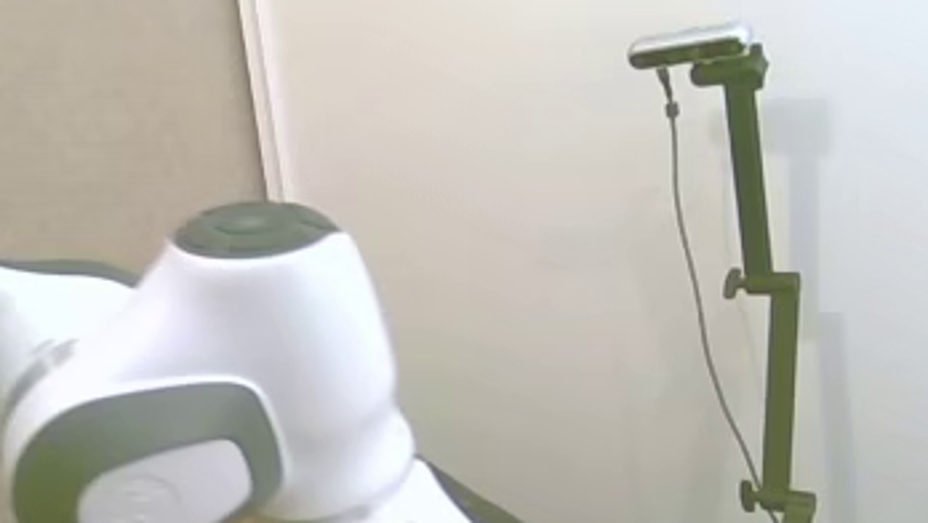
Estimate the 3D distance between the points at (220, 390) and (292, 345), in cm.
3.5
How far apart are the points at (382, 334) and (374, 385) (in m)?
0.023
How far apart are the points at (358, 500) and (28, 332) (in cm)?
17.1
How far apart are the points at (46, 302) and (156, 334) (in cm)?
10.1
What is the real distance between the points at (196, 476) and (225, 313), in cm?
6.6
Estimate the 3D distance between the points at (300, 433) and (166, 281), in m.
0.085
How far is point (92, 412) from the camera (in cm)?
41.0
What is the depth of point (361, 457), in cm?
46.6
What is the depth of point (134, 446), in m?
0.406
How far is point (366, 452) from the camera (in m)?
0.467
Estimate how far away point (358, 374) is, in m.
0.447
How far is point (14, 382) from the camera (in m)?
0.461
